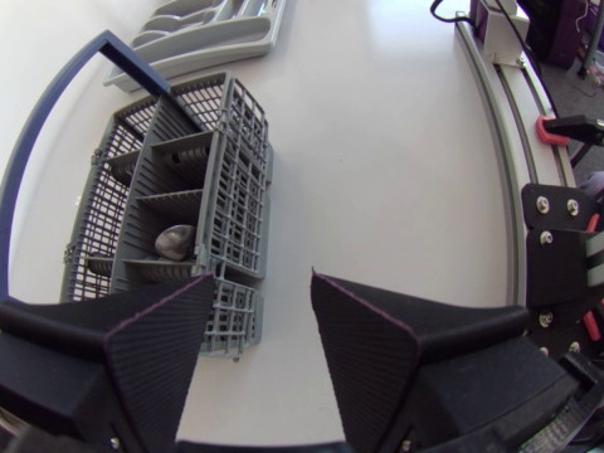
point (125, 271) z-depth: 7 inches
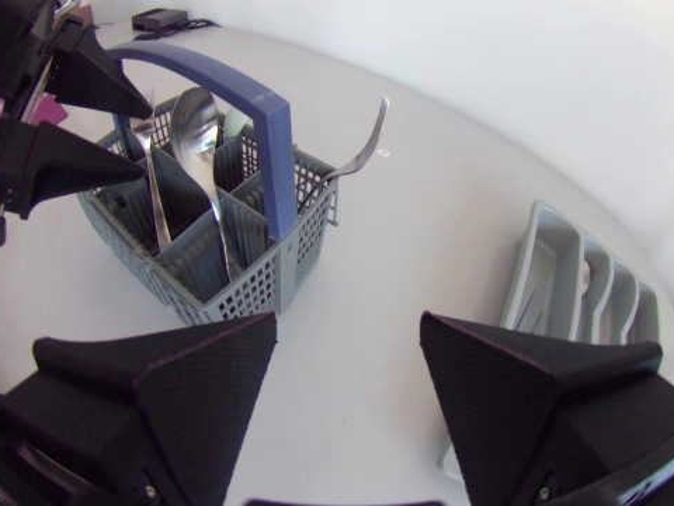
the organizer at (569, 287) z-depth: 12 inches
